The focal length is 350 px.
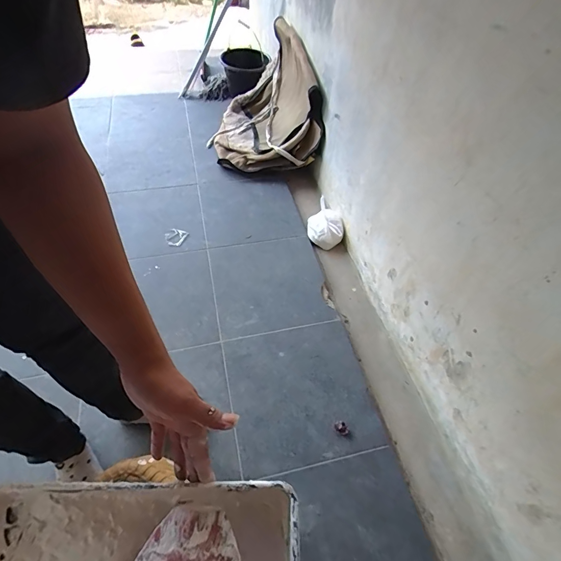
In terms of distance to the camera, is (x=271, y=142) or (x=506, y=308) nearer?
(x=506, y=308)

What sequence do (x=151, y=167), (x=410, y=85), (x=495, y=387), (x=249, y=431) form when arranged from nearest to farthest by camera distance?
(x=495, y=387)
(x=410, y=85)
(x=249, y=431)
(x=151, y=167)

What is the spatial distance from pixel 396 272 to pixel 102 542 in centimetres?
89.1

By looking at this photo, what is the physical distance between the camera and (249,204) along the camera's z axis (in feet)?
4.645

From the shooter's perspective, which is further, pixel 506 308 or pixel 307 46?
pixel 307 46

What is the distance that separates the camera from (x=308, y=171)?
4.909 ft

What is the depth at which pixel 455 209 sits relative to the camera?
77.7 centimetres

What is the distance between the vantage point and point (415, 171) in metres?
0.921

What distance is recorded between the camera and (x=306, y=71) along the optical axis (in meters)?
1.358

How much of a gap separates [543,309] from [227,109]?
5.349 feet

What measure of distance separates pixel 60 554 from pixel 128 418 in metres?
0.481

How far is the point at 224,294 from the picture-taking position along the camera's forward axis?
3.812 feet

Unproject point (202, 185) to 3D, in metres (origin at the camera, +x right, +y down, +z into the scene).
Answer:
(-0.329, -0.401, 1.478)

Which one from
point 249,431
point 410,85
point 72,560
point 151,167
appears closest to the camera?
point 72,560

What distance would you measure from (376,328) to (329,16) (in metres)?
1.022

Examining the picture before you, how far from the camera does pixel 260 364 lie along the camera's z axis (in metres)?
1.020

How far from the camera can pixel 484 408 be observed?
0.753 m

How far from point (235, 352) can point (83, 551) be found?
672 mm

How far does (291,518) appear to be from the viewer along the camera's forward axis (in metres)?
0.371

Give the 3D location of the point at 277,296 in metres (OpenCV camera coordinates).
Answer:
(-0.009, 0.053, 1.149)

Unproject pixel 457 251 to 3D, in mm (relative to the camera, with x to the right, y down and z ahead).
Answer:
(393, -65, 776)

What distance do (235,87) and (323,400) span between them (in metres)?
1.588

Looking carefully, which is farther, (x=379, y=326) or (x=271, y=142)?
(x=271, y=142)
